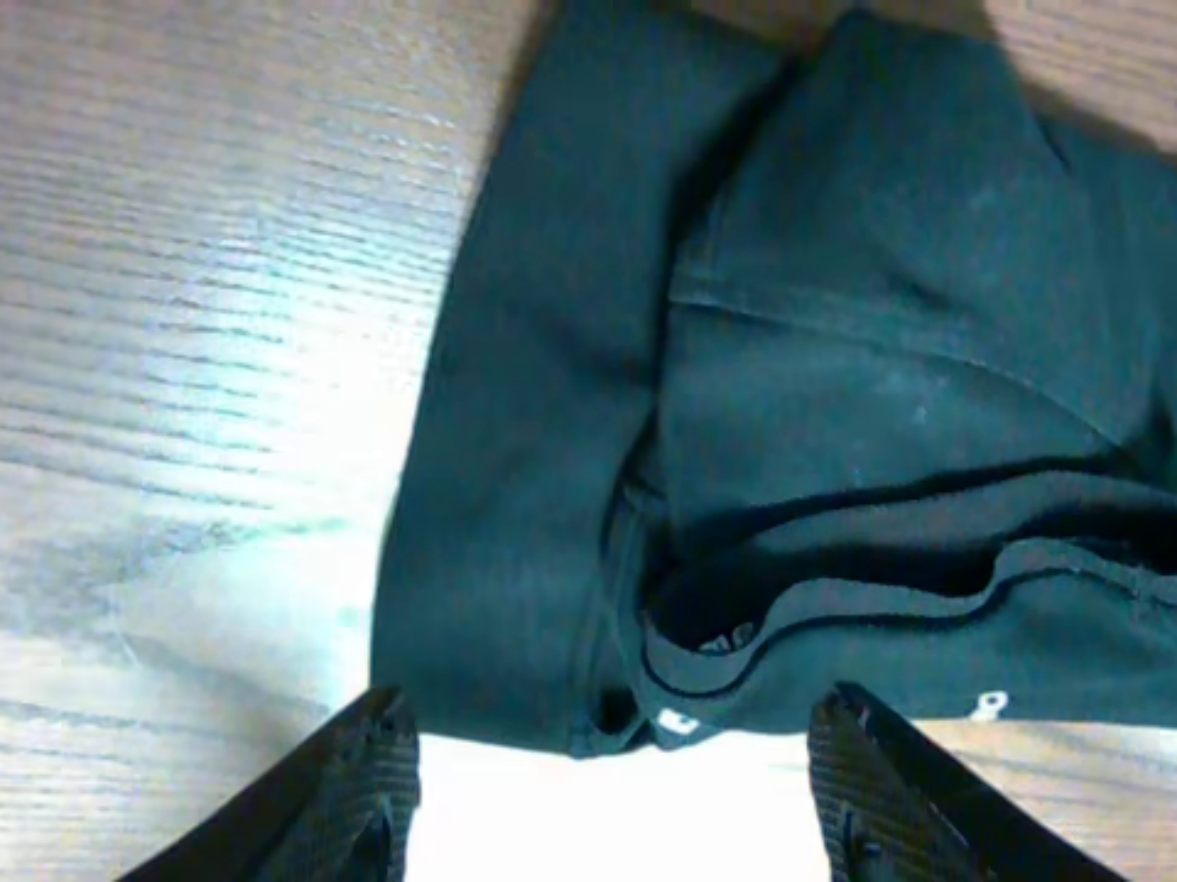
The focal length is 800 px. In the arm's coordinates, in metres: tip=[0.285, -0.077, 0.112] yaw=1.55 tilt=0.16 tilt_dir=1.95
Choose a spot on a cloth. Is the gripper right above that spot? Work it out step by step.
Cloth: pixel (857, 420)
Going straight down, the gripper lands at: (545, 396)
Gap right in the image ≈ 0.073 m
Gap up in the image ≈ 0.000 m
Image right, in the arm's axes = (cos(yaw), sin(yaw)) = (cos(1.55), sin(1.55)) = (0.021, 1.000)
Image up, in the arm's axes = (-sin(yaw), cos(yaw)) = (-1.000, 0.021)
Move = gap right * image right + gap up * image up = 0.073 * (0.021, 1.000) + 0.000 * (-1.000, 0.021) = (0.002, 0.073) m
Goal = tip + move = (0.285, -0.077) + (0.002, 0.073) = (0.287, -0.004) m
Distance to move = sqrt(0.002^2 + 0.073^2) = 0.073 m
Lined up (within 0.02 m)? 0.073 >= 0.02, so no
